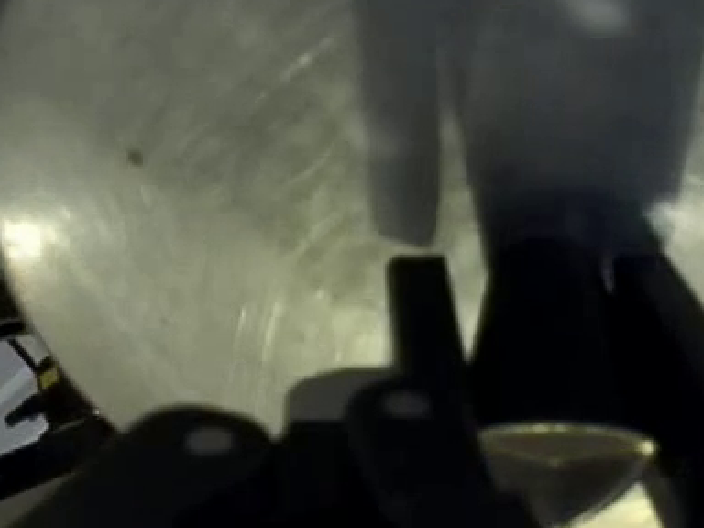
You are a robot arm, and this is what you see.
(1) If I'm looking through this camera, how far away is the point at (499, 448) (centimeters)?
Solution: Around 14.2 cm.
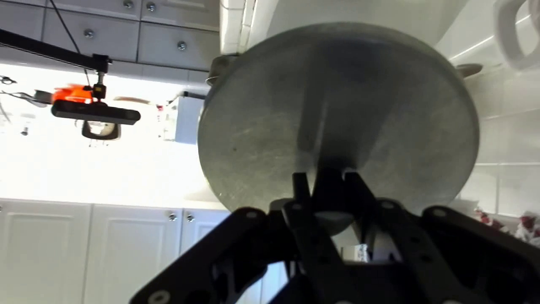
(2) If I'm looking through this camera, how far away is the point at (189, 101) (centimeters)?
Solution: Around 130.7 cm.
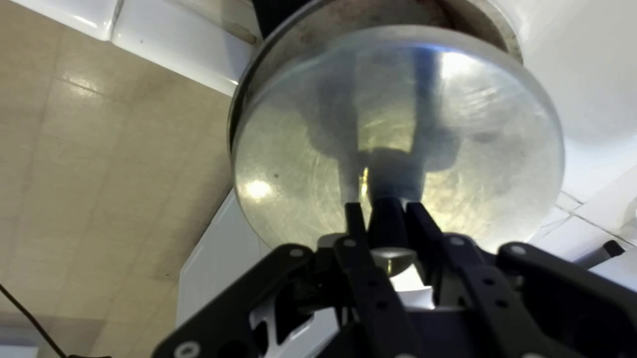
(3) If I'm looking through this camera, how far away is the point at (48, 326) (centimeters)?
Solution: Around 178.2 cm.
